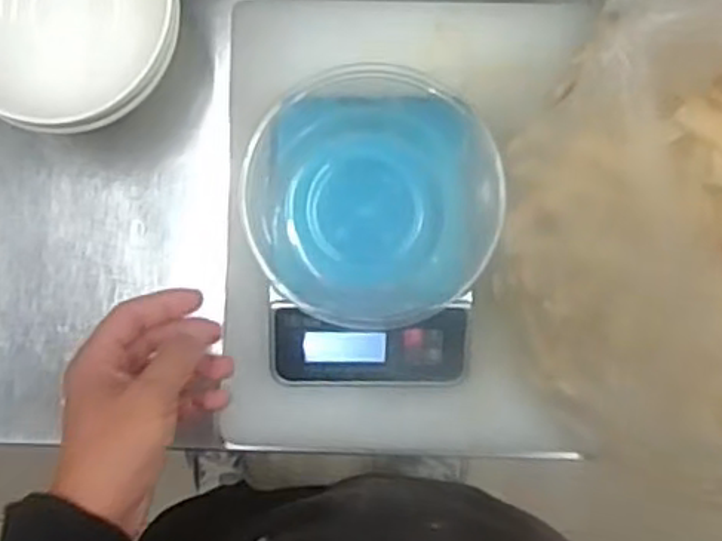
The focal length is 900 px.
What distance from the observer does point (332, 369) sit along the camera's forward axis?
26.33 inches

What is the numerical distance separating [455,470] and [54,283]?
817 mm

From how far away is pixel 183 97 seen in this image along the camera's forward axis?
2.310ft

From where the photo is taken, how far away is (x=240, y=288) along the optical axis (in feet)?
2.213

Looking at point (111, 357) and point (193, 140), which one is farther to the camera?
point (193, 140)

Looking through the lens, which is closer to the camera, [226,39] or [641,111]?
[641,111]

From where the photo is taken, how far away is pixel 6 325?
679 mm

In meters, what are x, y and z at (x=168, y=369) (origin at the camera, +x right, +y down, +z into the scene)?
(-0.109, 0.056, 0.502)

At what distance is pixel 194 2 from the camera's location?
0.690 meters

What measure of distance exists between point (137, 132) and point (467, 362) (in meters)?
0.312

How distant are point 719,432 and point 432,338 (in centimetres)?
20.5

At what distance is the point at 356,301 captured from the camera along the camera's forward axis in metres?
0.635

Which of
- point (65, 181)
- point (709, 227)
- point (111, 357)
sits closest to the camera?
point (111, 357)

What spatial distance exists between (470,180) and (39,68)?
0.324m

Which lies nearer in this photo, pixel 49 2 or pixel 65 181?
pixel 49 2

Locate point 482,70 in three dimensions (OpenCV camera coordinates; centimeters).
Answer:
(9.4, -15.6, 70.5)

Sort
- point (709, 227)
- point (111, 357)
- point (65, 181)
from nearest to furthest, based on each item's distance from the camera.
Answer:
point (111, 357) < point (709, 227) < point (65, 181)

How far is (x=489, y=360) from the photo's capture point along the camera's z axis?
67.2 centimetres

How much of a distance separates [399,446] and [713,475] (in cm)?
22.2

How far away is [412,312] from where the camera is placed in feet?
2.085

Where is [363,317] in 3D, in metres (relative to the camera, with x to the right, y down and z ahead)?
(0.002, 0.033, 0.634)

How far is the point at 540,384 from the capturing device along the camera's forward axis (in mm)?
663

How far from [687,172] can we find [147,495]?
41.4 centimetres
